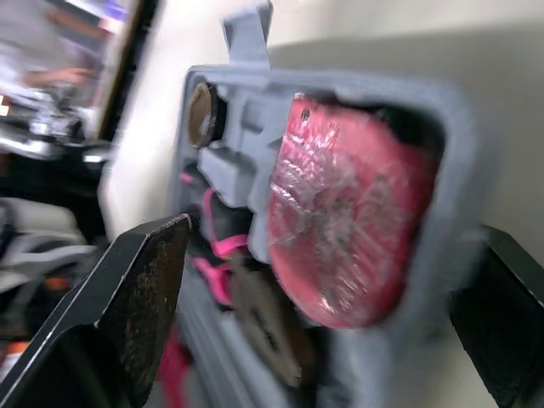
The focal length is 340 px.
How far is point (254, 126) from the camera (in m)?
0.147
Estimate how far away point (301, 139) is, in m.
0.100
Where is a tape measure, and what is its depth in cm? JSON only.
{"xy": [348, 229], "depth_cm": 8.0}
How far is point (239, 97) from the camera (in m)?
0.159
